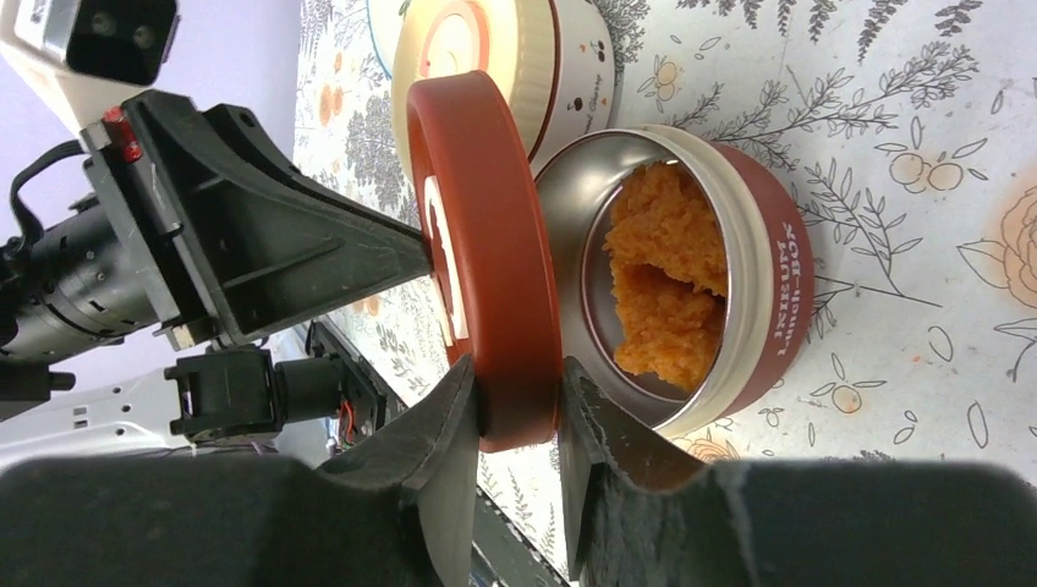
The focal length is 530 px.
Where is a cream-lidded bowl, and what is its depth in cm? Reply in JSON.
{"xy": [581, 177], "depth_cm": 21.8}
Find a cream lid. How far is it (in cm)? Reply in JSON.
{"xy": [462, 36], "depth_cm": 23.8}
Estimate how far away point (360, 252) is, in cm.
21.1
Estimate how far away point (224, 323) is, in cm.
20.5
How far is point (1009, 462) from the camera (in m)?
0.146
